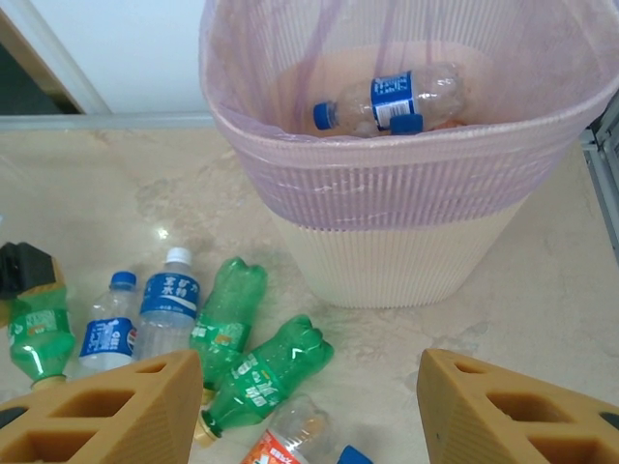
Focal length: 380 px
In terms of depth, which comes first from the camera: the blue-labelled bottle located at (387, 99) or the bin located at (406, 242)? The bin is in front.
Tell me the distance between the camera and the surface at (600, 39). The surface at (600, 39) sits about 0.222 meters away.
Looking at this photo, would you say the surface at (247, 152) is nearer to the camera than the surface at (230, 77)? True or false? true
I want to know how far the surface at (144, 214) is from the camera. Looks like 0.579 meters.
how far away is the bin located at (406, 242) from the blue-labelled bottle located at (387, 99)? Close to 0.174 meters.
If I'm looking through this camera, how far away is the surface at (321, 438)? Approximately 0.367 meters.
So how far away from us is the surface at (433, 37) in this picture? Looks like 0.381 meters.
